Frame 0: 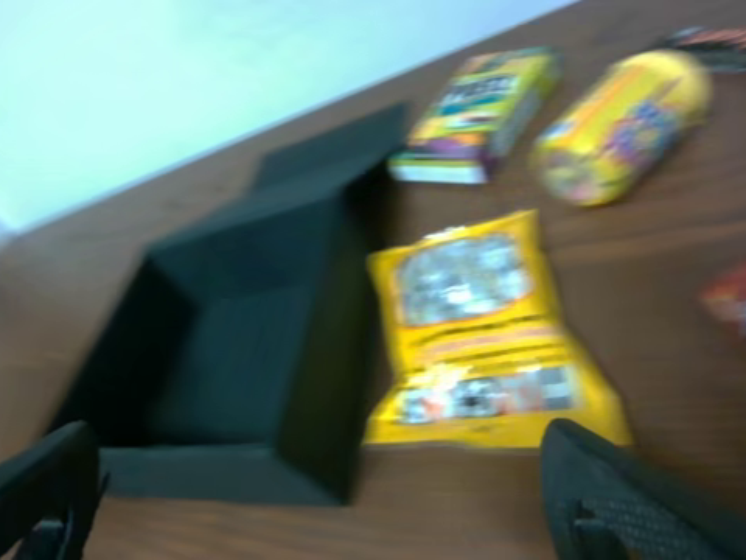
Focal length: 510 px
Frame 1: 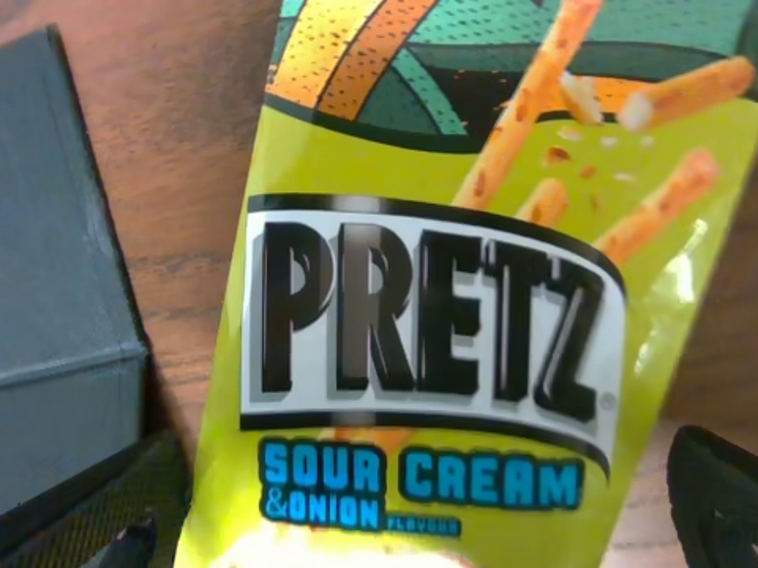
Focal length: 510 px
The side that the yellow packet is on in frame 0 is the right.
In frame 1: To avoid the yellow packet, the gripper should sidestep left.
